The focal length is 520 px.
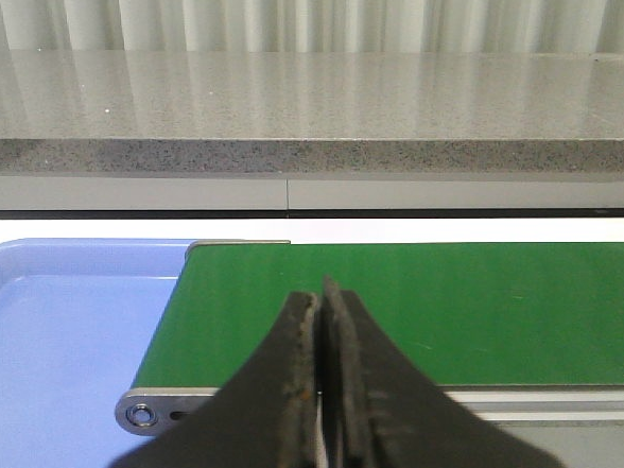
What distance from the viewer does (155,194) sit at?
0.591 metres

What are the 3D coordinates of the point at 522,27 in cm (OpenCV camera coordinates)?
(41.9, -41.2, 101.7)

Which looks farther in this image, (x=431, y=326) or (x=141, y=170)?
(x=141, y=170)

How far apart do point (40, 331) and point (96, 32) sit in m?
0.776

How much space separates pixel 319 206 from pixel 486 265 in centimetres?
26.2

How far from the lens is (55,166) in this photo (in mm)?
566

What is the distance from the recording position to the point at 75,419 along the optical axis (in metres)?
0.339

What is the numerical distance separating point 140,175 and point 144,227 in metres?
0.057

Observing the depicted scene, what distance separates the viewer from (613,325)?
312 millimetres

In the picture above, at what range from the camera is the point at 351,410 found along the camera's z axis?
0.075 m

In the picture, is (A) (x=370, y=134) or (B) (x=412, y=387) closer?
(B) (x=412, y=387)

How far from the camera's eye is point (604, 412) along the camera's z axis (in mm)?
275

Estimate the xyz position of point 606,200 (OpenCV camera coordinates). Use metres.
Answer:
(0.336, -0.039, 0.594)

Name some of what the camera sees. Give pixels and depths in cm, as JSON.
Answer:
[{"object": "pale blue tray", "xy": [63, 335], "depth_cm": 41.1}]

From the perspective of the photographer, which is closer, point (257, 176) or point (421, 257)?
point (421, 257)

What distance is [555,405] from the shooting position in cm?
27.1

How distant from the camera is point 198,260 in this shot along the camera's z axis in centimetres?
38.0

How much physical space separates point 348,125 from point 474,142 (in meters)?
0.140
